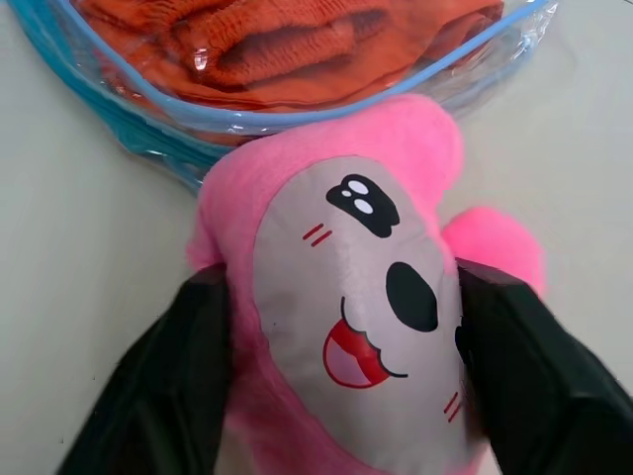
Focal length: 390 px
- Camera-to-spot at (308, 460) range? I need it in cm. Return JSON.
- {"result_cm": 7.2}
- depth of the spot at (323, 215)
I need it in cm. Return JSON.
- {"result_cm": 7.5}
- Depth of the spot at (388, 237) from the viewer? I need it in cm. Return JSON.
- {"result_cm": 7.7}
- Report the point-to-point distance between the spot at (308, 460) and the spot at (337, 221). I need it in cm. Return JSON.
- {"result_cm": 4.5}
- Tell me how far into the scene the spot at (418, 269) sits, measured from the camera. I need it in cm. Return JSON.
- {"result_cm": 7.7}
